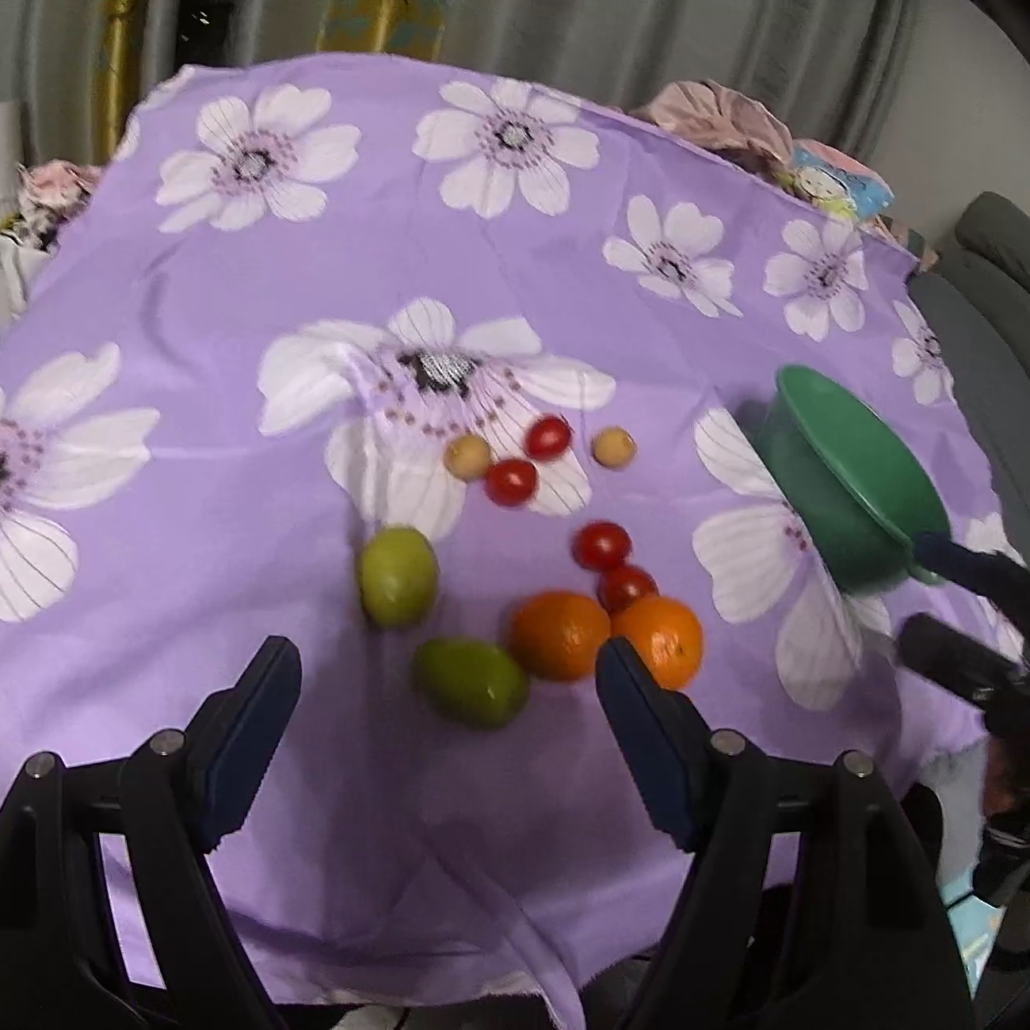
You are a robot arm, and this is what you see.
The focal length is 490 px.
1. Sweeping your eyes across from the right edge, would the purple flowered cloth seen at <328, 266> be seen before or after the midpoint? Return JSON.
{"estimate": "after"}
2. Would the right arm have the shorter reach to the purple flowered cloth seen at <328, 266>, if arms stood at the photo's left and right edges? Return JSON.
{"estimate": "no"}
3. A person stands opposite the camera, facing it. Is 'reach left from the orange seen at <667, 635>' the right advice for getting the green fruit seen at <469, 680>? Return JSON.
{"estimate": "no"}
